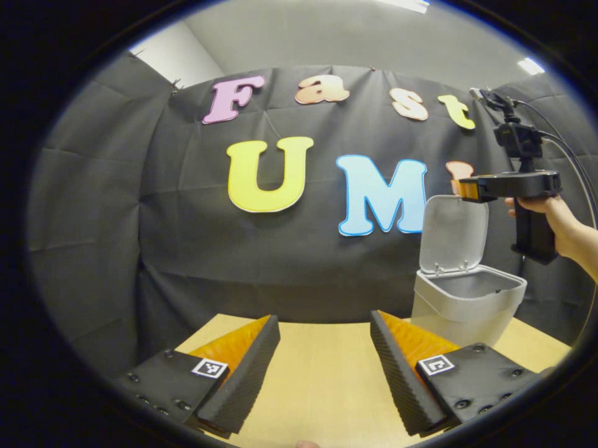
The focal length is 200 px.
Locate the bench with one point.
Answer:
[324, 385]

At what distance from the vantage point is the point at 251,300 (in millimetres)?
703

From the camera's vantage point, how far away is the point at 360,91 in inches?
27.83

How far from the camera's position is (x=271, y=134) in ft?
2.40

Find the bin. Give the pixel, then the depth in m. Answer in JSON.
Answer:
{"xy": [466, 302], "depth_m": 0.215}

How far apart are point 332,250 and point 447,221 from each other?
39.8 centimetres

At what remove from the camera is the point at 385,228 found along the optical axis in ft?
2.14

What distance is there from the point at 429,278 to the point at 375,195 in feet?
1.24

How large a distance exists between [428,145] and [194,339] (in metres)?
1.25

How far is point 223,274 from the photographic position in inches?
28.05

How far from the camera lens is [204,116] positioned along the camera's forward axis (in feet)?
2.51

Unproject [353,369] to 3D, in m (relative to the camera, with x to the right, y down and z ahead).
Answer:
(0.132, 0.441, 0.380)

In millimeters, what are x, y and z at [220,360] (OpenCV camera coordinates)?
(-44, 81, 75)

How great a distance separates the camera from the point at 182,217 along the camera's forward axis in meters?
0.74

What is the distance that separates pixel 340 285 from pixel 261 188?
1.623ft

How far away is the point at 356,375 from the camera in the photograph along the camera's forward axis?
1.150ft
